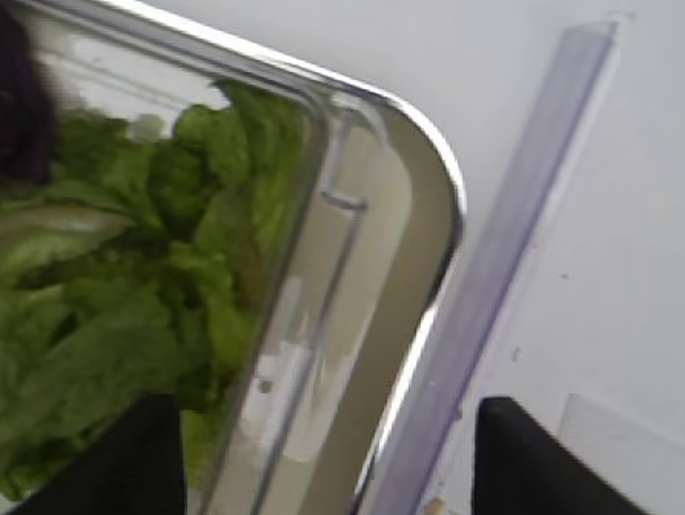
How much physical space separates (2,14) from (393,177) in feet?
0.348

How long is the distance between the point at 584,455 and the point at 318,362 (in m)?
0.082

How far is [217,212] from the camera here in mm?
181

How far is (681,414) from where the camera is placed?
0.713 feet

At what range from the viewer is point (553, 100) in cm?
19.7

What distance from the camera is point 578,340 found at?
0.213m

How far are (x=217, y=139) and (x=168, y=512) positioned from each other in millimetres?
108

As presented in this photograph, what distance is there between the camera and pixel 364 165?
20.0cm

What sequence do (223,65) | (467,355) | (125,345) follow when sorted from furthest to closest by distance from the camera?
1. (467,355)
2. (223,65)
3. (125,345)

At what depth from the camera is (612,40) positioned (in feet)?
0.636

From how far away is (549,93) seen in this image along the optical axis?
0.197m

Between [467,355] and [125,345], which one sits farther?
[467,355]

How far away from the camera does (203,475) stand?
8.71 inches

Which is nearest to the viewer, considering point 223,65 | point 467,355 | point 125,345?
point 125,345

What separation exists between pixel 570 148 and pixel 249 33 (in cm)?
9.0

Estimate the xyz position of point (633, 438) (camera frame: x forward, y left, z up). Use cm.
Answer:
(21.9, -8.4, -5.2)

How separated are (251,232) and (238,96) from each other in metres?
0.036

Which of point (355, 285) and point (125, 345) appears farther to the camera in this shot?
point (355, 285)

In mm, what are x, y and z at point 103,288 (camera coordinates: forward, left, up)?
(176, 56, -7)

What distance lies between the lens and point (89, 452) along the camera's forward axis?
0.317 ft

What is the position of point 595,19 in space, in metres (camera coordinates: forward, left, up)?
(0.193, -0.064, 0.061)

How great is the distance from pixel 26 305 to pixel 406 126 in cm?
10.4

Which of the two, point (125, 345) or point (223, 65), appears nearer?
point (125, 345)
